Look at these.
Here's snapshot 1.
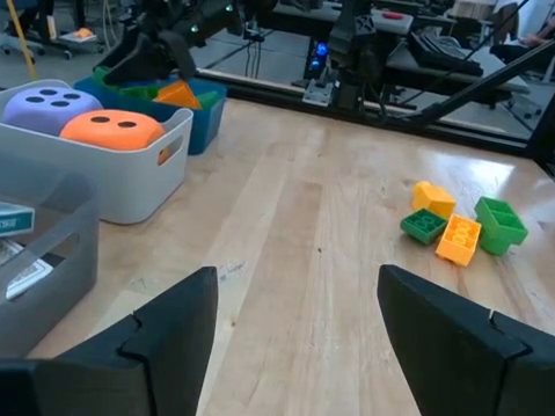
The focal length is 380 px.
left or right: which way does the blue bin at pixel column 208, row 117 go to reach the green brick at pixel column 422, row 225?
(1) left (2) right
2
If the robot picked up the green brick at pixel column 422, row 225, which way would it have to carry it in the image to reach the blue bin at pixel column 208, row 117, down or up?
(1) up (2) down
1
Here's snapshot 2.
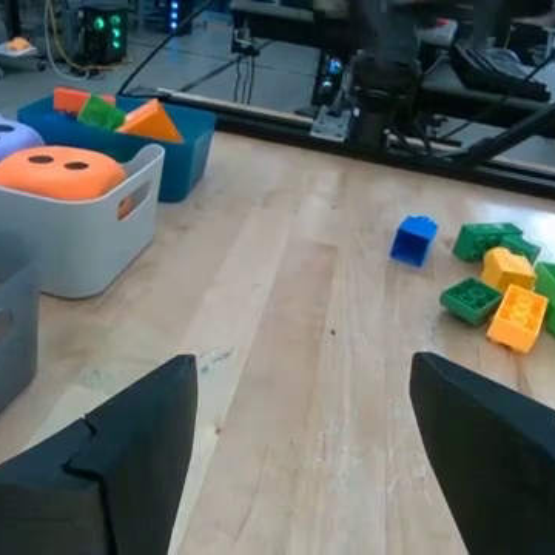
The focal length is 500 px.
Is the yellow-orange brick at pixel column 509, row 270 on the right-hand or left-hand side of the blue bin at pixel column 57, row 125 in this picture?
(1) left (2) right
2
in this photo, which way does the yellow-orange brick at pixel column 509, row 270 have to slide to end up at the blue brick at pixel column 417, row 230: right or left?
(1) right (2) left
2
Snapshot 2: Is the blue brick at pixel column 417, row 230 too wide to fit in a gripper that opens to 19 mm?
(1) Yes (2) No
1
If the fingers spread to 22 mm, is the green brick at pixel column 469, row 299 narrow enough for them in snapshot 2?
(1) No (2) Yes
1
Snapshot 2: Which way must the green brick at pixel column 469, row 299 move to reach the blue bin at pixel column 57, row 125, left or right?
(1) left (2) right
1
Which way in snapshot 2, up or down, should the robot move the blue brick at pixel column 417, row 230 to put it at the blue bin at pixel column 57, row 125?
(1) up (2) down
1
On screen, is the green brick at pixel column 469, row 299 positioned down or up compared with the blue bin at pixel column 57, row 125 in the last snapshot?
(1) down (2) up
1
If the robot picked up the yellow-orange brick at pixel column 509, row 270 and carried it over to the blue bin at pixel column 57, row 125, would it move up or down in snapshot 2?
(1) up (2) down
1
